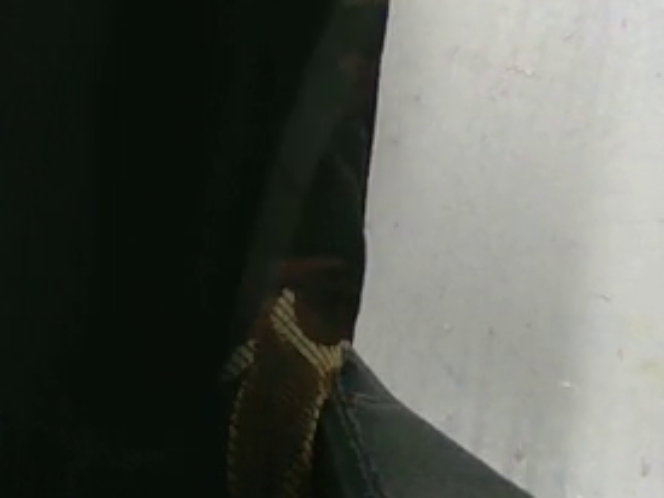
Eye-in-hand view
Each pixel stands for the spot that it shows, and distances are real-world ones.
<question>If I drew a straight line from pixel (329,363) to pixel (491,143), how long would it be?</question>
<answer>63 millimeters</answer>
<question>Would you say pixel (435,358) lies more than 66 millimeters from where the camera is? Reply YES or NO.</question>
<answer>YES</answer>
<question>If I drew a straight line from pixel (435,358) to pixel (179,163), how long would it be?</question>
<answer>101 millimeters</answer>
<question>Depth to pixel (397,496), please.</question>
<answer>83 millimeters</answer>
